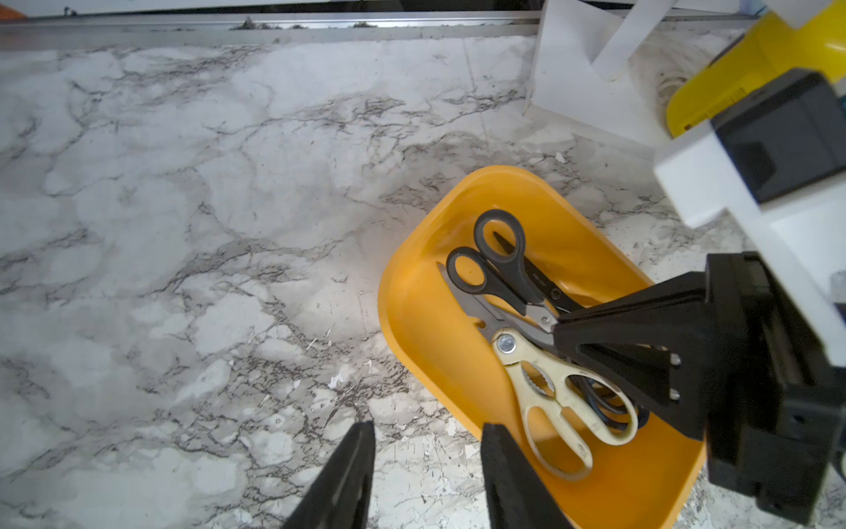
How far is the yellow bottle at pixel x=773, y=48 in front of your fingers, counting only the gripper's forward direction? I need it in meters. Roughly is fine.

approximately 0.21 meters

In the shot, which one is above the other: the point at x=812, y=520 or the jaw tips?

the jaw tips

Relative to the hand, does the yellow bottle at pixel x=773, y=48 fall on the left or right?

right

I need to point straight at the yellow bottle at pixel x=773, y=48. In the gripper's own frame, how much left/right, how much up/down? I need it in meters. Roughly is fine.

right: 0.27 meters, up: 0.13 meters

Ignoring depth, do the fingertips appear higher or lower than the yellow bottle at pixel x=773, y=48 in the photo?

lower

